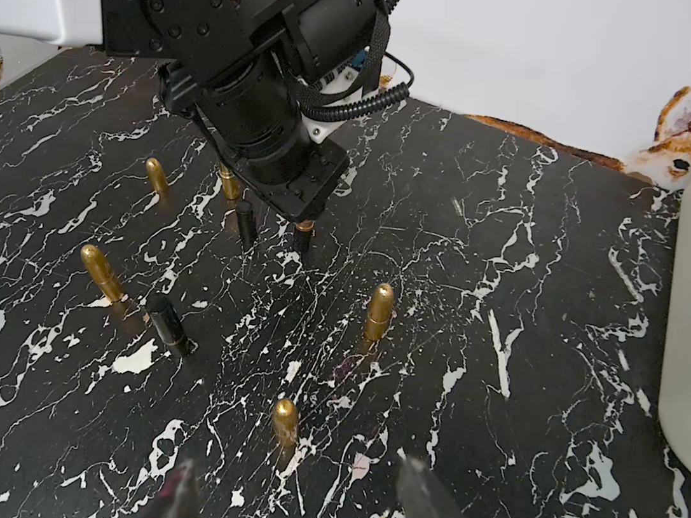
I need the actual distance from the surface at (364, 45) to the black cap at (246, 225), not the on-screen one. Give it in centimetres. Tell me briefly.
Looks like 24 cm.
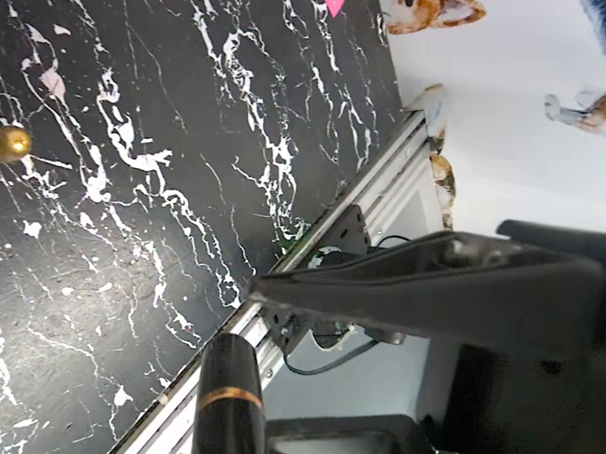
I need the actual distance from the surface at (7, 271) to the surface at (129, 32), not the on-screen one. Give it in centimetres. Tell me briefly.
Looks like 19 cm.
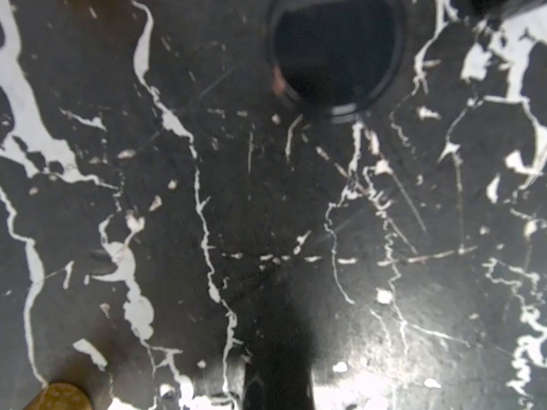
I need the actual distance from the surface at (21, 153) to the surface at (339, 282), not the on-screen one. Give it in centimetres. Tell me briefly.
Looks like 9 cm.
